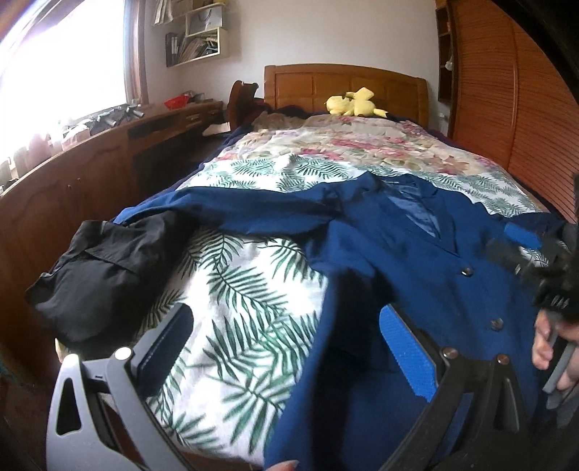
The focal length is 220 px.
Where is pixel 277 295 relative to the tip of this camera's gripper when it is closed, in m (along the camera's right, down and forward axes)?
(-0.012, 0.029, 0.126)

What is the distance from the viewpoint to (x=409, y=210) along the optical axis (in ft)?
1.417

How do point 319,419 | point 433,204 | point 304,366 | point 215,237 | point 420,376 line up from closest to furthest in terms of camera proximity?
1. point 420,376
2. point 319,419
3. point 304,366
4. point 215,237
5. point 433,204

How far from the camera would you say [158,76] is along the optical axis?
1.287 m

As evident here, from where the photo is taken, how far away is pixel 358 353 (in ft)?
0.561

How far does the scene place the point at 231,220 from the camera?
13.73 inches

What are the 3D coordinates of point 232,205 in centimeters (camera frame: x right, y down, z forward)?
(-9.1, -6.0, 36.2)

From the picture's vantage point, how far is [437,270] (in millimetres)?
266

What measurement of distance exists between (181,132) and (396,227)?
4.827ft

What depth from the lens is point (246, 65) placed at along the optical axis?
1.547m

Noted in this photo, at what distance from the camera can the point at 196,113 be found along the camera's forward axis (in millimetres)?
1435

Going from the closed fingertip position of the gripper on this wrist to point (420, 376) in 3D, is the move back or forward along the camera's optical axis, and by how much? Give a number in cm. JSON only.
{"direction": "back", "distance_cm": 6.8}

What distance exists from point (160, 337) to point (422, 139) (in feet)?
5.280

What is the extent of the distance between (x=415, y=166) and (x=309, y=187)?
0.495 metres

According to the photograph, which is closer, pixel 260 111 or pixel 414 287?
pixel 414 287

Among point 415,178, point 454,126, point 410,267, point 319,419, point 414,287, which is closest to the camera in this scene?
point 319,419

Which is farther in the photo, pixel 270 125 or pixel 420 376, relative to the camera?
pixel 270 125

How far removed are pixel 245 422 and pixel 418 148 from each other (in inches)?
50.00

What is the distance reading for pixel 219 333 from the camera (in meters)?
0.209

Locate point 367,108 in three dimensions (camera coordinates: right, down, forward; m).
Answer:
(0.619, -1.029, 1.422)

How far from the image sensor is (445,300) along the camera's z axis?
21.5cm

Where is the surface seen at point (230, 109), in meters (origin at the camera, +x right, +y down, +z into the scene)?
(-0.338, -0.780, 1.124)

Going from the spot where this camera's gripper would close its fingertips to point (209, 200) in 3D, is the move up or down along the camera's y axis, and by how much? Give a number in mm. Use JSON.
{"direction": "up", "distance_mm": 104}

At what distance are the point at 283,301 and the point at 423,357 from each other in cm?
19.4

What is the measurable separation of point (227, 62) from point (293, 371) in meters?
2.312

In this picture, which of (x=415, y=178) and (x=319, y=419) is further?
(x=415, y=178)

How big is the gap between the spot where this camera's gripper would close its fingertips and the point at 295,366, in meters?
0.093
